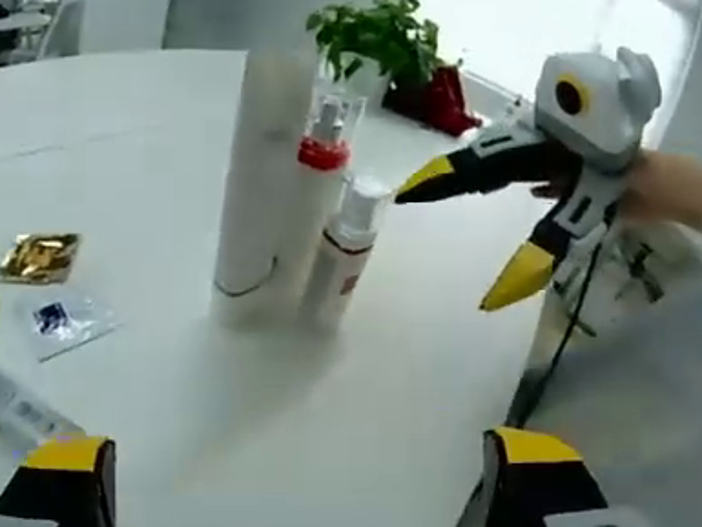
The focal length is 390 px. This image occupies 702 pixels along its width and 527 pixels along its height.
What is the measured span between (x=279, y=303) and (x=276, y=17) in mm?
2969

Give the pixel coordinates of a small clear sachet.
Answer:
(66,320)

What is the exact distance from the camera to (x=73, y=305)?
22.2 cm

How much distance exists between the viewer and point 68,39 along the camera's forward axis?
1.740 meters

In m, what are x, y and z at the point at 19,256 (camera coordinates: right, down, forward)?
(-0.268, -0.005, 0.229)

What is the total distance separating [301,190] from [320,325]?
10.4cm

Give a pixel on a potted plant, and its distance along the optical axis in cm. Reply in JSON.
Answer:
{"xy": [385, 42], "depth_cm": 84.8}

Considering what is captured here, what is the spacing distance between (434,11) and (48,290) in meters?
2.564

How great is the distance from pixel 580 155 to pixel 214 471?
302 millimetres

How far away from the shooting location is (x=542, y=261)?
200 mm

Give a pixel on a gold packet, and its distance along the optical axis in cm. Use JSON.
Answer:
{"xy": [39, 256], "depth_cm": 23.8}

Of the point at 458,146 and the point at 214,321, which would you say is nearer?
the point at 214,321

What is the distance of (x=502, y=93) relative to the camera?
2.065 m

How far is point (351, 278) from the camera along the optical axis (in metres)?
0.259

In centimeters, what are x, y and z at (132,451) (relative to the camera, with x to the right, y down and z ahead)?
(-11.7, 10.5, 16.9)

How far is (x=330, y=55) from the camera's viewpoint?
0.904m

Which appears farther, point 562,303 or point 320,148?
point 562,303

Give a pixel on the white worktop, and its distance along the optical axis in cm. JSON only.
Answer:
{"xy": [236, 425], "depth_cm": 20.9}

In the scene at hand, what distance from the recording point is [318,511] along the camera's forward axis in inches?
7.22

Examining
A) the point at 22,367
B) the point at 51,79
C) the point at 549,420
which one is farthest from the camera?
the point at 51,79

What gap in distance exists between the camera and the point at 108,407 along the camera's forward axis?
0.182 metres
